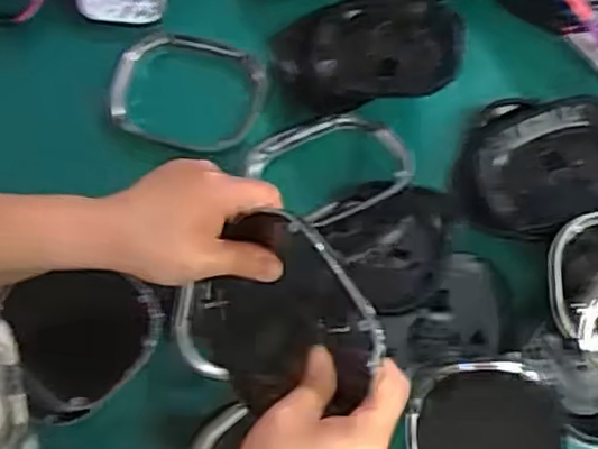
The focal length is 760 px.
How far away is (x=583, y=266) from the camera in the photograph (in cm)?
63.7

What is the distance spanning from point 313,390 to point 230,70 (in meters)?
0.427

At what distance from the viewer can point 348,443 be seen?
16.28 inches

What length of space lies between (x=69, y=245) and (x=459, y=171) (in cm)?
38.0

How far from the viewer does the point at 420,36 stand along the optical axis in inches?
29.32

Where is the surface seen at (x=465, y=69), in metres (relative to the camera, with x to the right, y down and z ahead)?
(0.162, -0.152, 0.738)

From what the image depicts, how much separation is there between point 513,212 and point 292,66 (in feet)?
0.846

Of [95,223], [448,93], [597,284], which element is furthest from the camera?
[448,93]

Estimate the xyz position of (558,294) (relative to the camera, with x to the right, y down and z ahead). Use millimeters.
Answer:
(222, 60, 644)

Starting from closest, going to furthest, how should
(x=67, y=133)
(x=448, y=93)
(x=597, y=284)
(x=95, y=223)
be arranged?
(x=95, y=223)
(x=597, y=284)
(x=448, y=93)
(x=67, y=133)

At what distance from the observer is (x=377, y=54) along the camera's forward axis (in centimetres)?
74.8

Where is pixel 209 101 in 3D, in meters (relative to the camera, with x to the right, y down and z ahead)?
(-0.090, -0.123, 0.771)

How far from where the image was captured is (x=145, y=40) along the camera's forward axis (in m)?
0.799

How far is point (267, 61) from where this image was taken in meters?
0.765

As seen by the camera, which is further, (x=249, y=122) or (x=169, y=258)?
(x=249, y=122)

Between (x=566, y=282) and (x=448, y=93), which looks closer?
(x=566, y=282)

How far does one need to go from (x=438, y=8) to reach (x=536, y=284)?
29.0 cm

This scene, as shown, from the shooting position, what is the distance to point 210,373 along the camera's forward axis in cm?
64.0

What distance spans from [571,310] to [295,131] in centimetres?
30.7

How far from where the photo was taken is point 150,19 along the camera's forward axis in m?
0.813

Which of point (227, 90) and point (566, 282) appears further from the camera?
point (227, 90)

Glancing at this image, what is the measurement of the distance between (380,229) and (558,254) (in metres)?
0.159

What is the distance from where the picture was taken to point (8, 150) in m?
0.869
